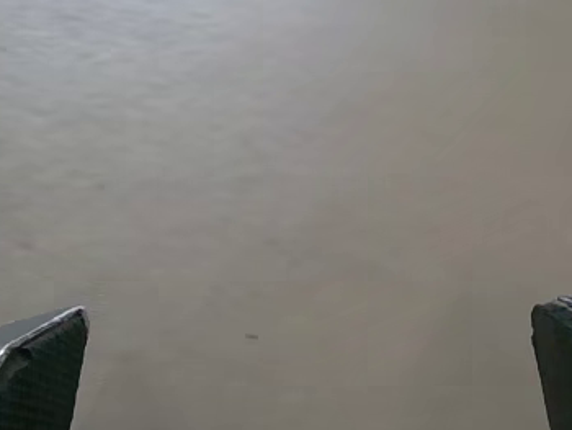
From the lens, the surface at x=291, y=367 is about 11.3 cm away.
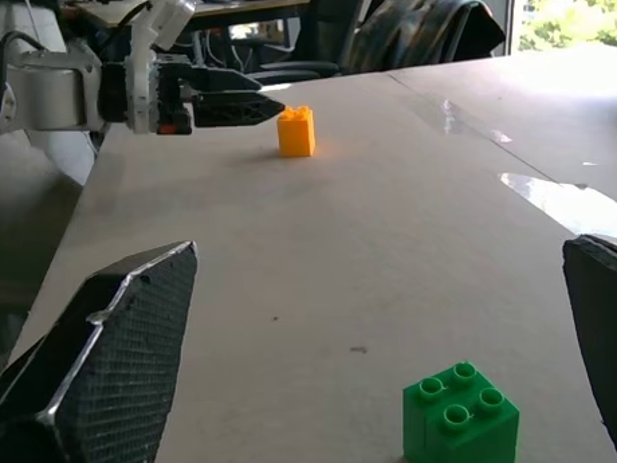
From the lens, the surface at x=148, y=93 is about 42.0 cm away.
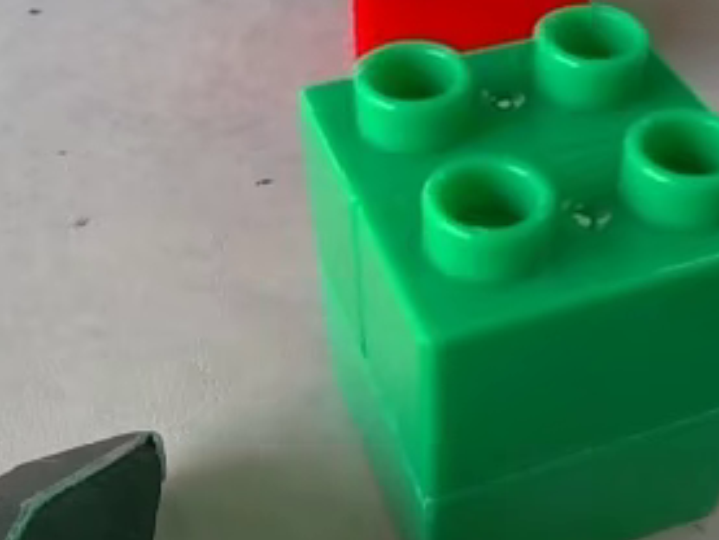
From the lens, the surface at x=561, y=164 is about 8.5 cm away.
